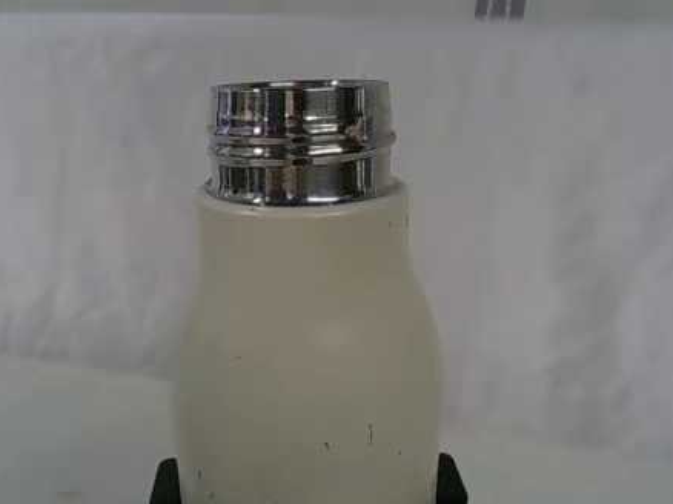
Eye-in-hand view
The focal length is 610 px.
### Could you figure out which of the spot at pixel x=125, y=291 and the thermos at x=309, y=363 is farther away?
spot at pixel x=125, y=291

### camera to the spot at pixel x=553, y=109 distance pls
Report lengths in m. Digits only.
0.472

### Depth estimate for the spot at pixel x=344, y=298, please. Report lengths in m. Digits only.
0.119

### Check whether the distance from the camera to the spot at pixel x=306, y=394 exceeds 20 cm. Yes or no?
No

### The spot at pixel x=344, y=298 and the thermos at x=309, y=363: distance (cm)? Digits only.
1.4

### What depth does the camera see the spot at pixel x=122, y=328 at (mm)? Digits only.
587

